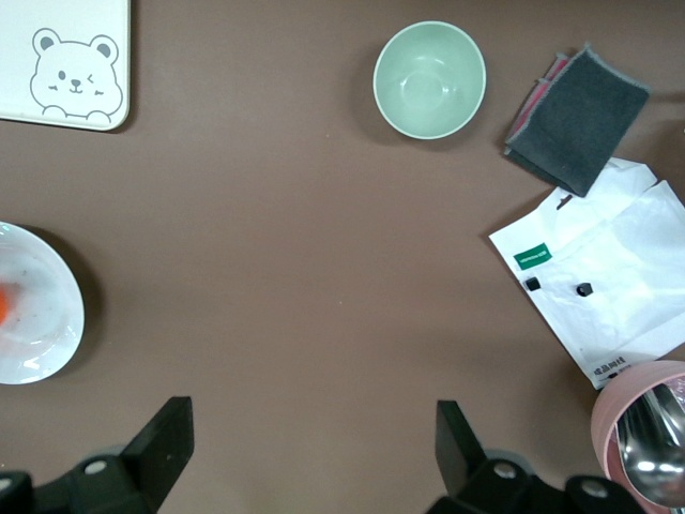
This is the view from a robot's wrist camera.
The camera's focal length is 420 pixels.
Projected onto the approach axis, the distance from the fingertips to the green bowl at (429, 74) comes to 348mm.
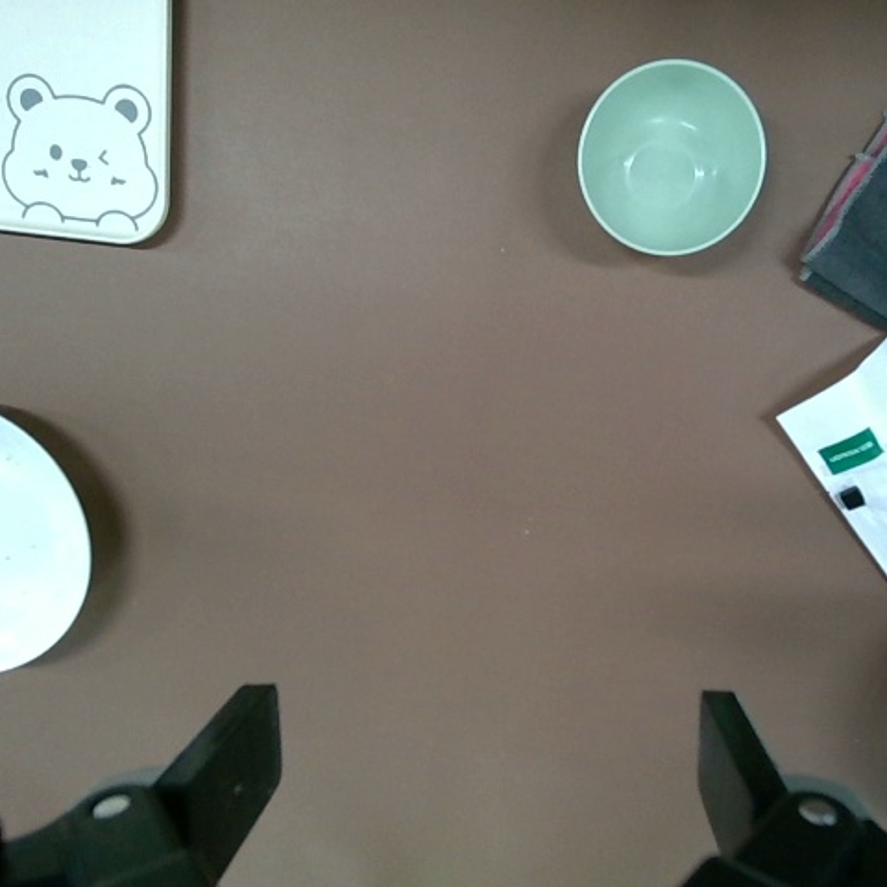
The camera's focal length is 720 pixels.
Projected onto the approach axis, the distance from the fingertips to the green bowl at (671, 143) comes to 361mm.
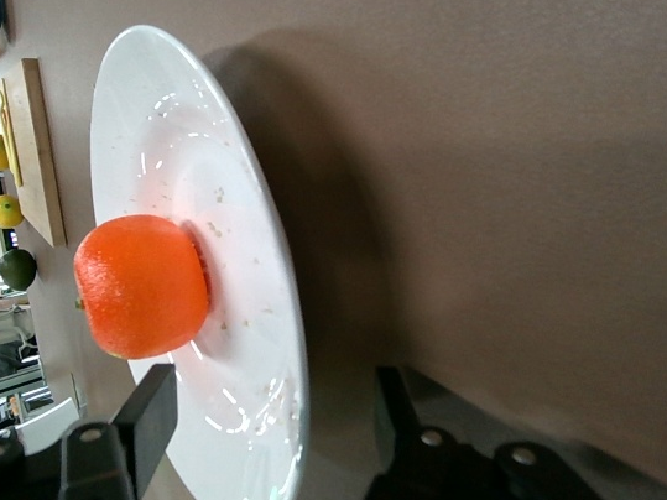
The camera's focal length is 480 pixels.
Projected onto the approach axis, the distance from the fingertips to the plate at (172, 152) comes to 98mm.
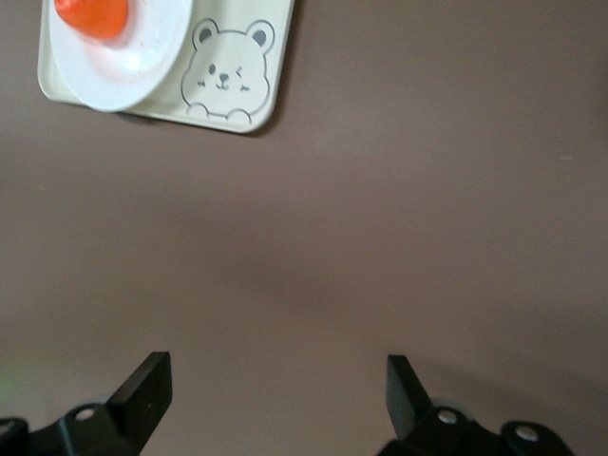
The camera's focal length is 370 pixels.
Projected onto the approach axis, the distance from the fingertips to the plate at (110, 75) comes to 317mm.
